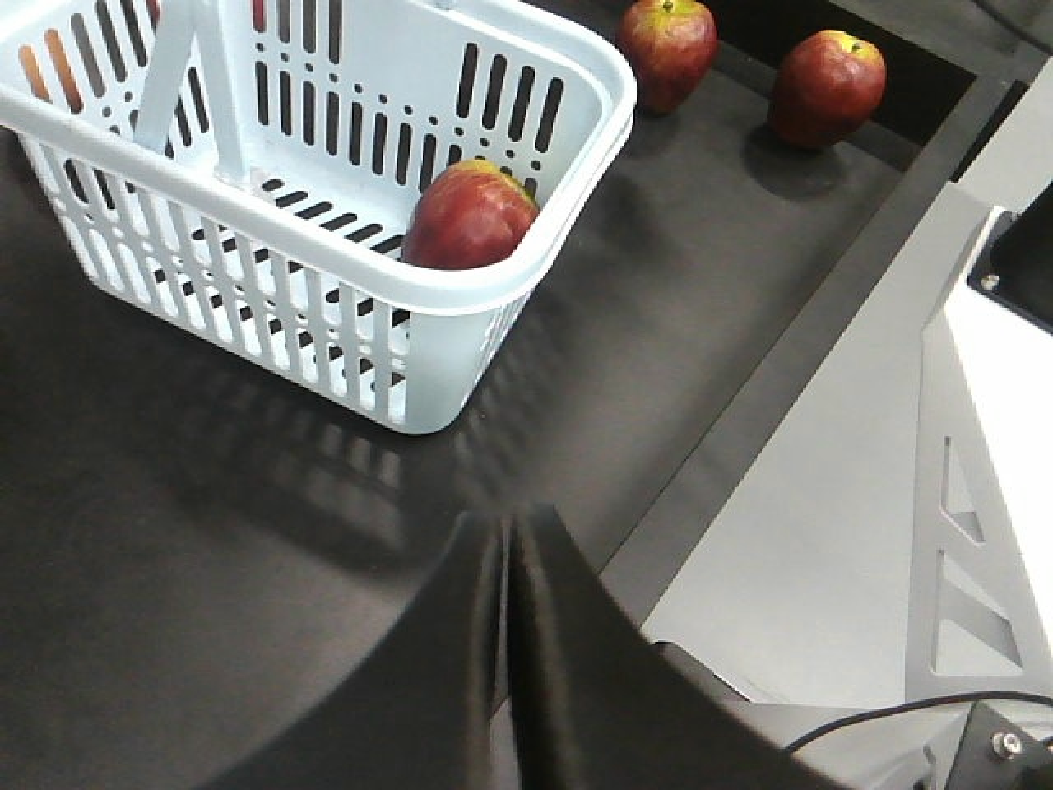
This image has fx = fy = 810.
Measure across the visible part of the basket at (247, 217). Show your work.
True size ≈ 23.3 cm
Opposite edges: (58, 217), (576, 217)
Size in the image = 576 - 58 = 518 px
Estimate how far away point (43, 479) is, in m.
0.383
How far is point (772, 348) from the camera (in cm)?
48.4
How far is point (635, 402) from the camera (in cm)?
46.9
